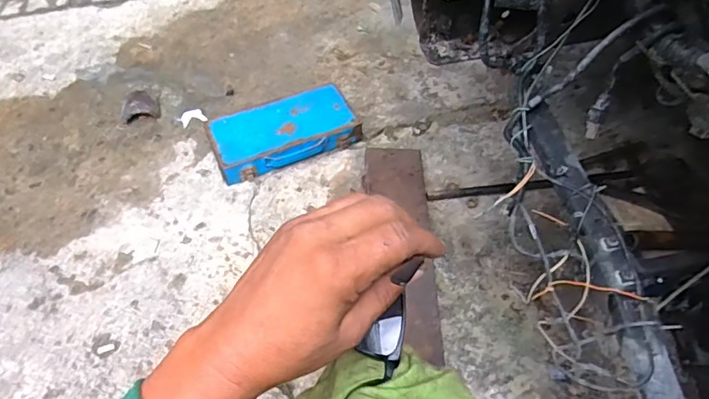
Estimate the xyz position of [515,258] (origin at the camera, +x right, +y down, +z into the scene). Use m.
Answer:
(0.301, 0.111, 0.968)

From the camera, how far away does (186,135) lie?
3.864ft

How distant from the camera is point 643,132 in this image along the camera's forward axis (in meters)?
1.252

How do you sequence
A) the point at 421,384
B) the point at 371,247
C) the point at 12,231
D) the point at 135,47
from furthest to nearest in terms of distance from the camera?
the point at 135,47 > the point at 12,231 > the point at 421,384 > the point at 371,247

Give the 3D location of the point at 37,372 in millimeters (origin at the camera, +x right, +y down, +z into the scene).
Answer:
(-525, 286, 856)

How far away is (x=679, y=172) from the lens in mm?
1122

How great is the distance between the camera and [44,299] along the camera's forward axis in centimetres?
93.1

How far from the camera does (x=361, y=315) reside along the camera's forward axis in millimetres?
291

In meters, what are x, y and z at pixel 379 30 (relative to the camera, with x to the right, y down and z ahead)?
(0.071, -0.472, 1.450)

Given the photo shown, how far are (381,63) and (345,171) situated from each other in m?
0.427

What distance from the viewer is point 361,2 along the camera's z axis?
1538 mm

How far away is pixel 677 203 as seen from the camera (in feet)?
3.445

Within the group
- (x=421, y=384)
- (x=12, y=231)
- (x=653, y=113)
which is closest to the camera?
(x=421, y=384)

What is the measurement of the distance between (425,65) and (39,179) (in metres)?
0.943

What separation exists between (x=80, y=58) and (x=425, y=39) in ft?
3.296

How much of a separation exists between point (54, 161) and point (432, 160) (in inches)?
32.27

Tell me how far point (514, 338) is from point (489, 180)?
1.119 ft

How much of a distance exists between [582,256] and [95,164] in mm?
992

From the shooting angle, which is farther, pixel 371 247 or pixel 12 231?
pixel 12 231

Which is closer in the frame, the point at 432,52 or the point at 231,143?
the point at 432,52

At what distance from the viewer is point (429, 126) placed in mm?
1224

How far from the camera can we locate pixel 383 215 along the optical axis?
298mm
